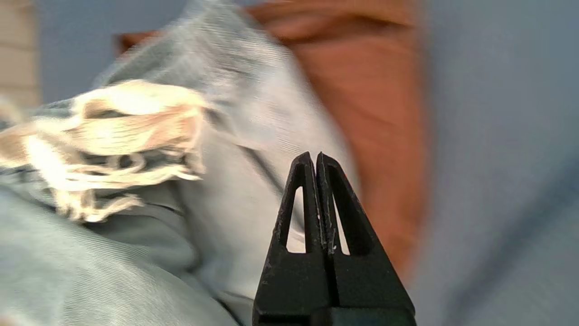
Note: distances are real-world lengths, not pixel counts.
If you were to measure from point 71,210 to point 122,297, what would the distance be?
0.06 m

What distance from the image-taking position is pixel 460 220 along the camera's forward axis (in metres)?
0.21

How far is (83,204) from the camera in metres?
0.18

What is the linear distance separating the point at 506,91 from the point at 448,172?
65mm

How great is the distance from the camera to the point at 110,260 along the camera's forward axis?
0.18m

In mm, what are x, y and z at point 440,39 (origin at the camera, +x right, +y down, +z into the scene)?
(103, -86, 201)

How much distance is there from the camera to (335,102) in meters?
0.20

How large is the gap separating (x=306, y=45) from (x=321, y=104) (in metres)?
0.04

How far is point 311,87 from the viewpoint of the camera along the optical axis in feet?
0.67

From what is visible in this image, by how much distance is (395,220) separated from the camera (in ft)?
0.68

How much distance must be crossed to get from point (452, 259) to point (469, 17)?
0.564ft

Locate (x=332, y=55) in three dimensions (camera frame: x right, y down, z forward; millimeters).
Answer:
(28, -73, 196)

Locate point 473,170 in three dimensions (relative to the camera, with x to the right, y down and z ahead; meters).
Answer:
(0.132, 0.004, 0.209)

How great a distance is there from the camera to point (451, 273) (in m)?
0.22

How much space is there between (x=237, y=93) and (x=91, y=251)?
13.7 centimetres

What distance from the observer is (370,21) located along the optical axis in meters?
0.19

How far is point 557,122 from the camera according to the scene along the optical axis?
18.6 centimetres
